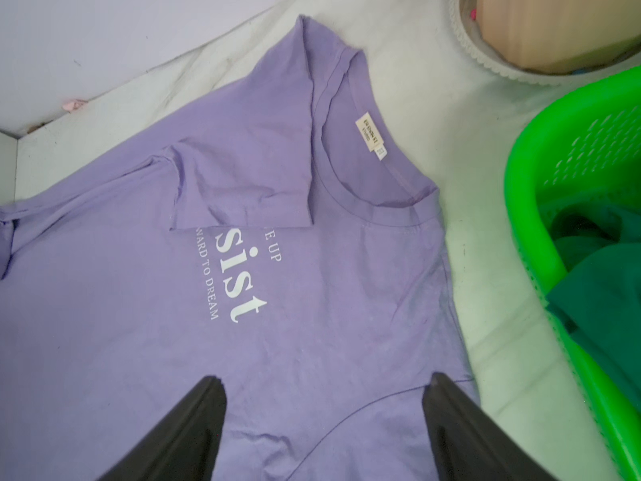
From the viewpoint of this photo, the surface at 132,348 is 0.323 m away.
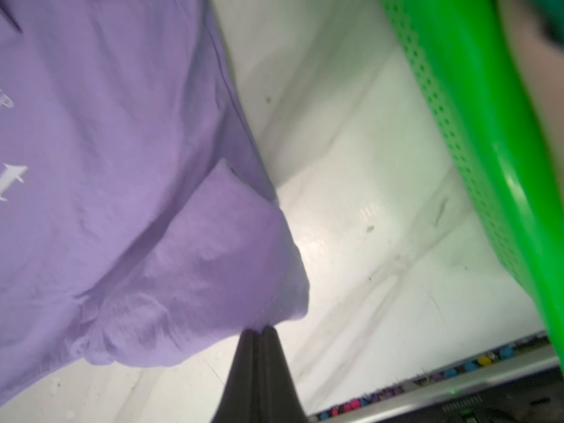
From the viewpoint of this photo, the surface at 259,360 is 0.077 m away.
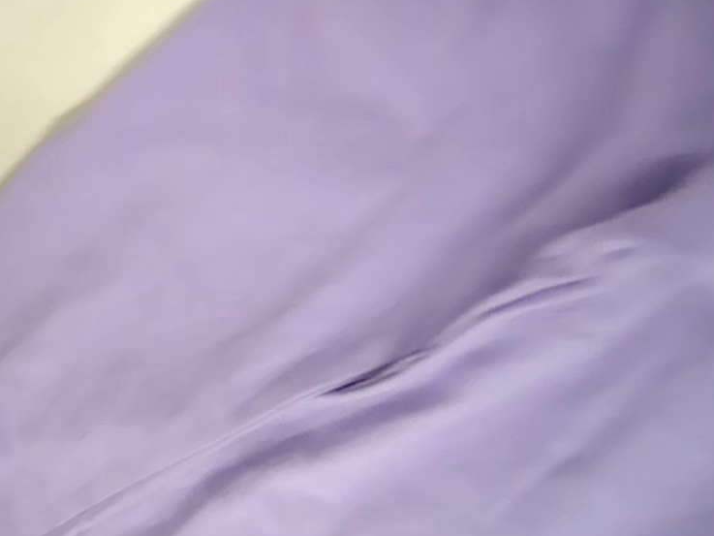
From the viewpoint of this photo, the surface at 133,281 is 0.282 m away.
